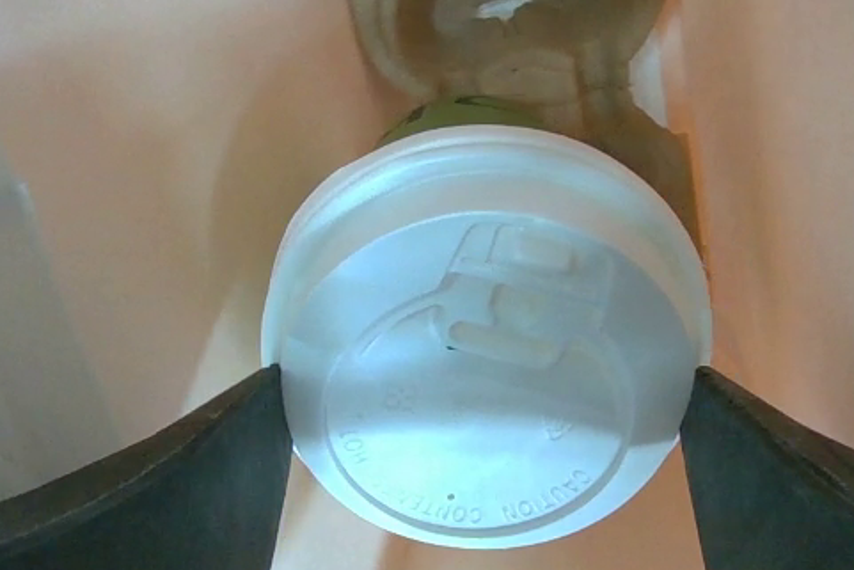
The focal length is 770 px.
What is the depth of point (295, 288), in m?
0.128
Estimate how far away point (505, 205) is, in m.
0.117
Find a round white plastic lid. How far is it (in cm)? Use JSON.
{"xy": [490, 324], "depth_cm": 12.6}
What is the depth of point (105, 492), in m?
0.086
